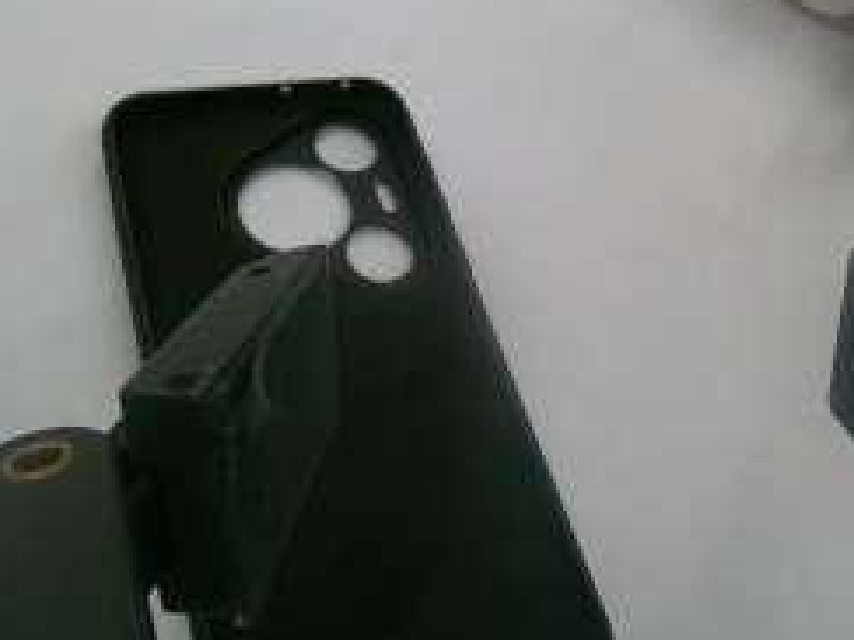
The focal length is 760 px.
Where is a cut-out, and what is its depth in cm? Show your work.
Pixel: (292, 201)
Edges: (239, 208), (348, 208)
Size in pixels = 348 - 239 = 109 px
Actual size ~ 2.8 cm
Distance from the camera = focal length * actual size / size in pixels = 760 * 2.8 / 109 = 19.5 cm
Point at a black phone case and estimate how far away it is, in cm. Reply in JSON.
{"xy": [432, 603], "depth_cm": 15.7}
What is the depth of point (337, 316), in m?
0.187
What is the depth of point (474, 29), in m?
0.260
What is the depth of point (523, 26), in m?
0.269
